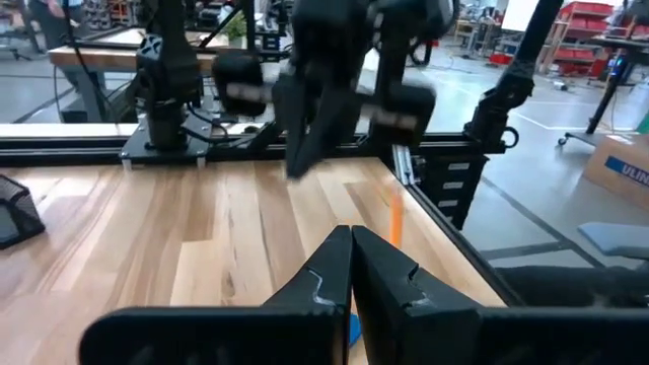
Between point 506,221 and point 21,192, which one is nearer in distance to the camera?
point 21,192

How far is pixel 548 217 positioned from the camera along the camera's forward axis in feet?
7.08

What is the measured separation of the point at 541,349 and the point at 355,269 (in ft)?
0.18

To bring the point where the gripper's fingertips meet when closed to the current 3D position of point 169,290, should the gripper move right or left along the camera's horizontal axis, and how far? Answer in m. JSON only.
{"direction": "left", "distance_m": 0.158}

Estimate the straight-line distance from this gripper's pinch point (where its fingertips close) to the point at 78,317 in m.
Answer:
0.29

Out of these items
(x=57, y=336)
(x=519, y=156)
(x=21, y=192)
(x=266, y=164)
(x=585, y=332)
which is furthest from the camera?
(x=519, y=156)

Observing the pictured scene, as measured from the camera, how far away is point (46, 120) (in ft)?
8.91

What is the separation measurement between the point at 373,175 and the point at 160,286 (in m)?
0.35

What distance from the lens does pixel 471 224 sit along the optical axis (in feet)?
6.62

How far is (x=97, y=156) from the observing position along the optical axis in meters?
0.51

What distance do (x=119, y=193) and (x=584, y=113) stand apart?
5.16 meters

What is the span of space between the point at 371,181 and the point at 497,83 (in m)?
0.33

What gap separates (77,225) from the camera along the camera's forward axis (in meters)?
0.38

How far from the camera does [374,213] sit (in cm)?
45.1

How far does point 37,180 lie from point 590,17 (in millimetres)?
6598

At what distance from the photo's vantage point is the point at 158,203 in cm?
43.2

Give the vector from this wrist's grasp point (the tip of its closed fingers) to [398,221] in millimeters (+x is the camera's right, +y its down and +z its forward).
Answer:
(86, 30, 331)

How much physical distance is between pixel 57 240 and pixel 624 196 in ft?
10.87

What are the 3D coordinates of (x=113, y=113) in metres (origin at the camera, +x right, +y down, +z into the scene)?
(-1.051, -0.355, 1.602)

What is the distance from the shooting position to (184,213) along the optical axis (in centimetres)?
41.6

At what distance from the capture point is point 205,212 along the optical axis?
1.386 ft

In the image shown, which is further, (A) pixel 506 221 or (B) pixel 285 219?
(A) pixel 506 221

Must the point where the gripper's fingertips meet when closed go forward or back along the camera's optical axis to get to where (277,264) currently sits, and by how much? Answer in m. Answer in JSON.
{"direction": "forward", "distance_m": 0.242}

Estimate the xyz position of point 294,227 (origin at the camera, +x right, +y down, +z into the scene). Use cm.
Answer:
(-4.0, 5.3, 40.9)

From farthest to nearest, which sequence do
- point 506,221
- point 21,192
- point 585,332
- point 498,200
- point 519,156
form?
point 519,156 → point 498,200 → point 506,221 → point 21,192 → point 585,332

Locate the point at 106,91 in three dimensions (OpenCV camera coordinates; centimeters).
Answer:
(-103.5, -44.0, 153.3)

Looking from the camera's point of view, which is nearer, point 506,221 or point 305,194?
point 305,194
